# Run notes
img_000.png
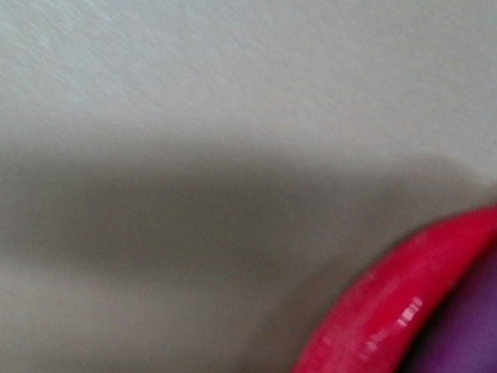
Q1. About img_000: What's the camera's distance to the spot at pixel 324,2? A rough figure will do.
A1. 15 centimeters

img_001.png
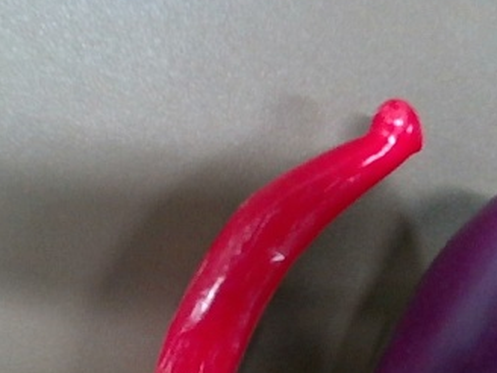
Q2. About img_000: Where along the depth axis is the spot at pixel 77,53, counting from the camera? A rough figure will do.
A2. 15 centimeters

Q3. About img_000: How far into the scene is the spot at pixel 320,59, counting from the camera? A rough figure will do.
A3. 16 centimeters

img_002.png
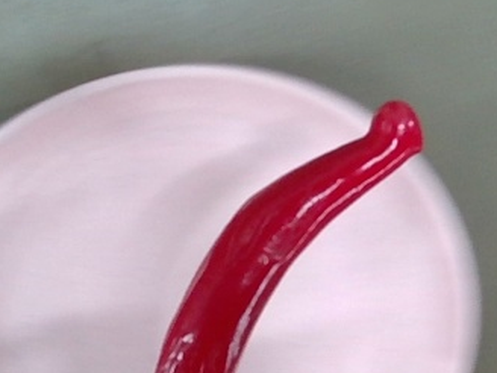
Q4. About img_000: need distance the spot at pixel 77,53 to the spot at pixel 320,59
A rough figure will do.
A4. 6 centimeters

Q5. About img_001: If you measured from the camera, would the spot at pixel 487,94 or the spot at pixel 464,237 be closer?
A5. the spot at pixel 464,237

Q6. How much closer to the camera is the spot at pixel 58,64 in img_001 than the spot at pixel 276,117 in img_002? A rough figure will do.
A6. 7 centimeters

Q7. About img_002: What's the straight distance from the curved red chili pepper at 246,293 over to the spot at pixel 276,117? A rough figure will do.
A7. 8 centimeters

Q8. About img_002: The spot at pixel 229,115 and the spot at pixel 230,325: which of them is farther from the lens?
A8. the spot at pixel 229,115

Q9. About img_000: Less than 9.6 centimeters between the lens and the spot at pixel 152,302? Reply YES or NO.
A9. NO

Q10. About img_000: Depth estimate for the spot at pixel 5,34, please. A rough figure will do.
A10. 14 centimeters

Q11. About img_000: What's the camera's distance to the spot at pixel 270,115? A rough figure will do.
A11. 16 centimeters

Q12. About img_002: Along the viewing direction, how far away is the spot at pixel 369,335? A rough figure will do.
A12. 22 centimeters

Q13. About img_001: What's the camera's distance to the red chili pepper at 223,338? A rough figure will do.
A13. 12 centimeters

